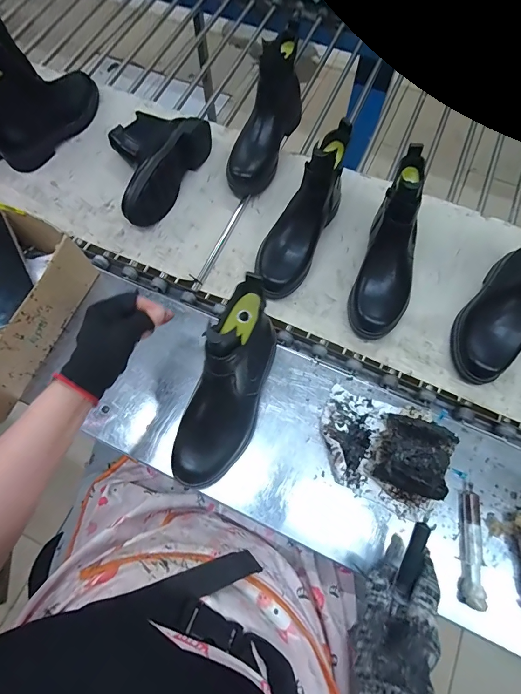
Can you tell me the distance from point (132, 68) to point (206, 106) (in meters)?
0.201

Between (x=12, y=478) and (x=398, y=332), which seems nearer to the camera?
(x=12, y=478)

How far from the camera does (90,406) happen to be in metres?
0.381

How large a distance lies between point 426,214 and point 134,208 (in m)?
0.503

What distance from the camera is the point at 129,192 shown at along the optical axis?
0.604 meters

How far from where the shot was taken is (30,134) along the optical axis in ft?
2.262

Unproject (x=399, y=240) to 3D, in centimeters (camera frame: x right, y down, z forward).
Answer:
(19.9, -15.3, 53.2)

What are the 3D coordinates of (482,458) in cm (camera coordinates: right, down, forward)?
(29.3, 14.8, 49.2)

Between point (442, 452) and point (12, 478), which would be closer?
point (12, 478)

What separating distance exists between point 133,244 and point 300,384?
38.3cm

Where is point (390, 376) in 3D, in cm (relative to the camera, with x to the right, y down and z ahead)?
(19.7, 4.4, 56.6)

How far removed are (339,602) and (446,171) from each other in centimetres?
73.2

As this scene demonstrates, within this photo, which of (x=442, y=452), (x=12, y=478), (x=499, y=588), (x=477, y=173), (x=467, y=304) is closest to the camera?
(x=12, y=478)

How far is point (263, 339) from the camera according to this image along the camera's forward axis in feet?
1.572

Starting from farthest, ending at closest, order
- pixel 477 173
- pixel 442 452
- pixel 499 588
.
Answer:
1. pixel 477 173
2. pixel 499 588
3. pixel 442 452

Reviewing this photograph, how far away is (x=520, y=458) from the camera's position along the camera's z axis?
0.493 metres

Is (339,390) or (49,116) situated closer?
(339,390)

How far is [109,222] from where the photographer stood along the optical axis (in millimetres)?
664

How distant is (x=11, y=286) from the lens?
0.513 m

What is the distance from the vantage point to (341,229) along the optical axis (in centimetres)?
65.7

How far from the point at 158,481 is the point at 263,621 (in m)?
0.256

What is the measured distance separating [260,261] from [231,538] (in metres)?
0.407

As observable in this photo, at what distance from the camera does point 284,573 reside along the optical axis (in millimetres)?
443
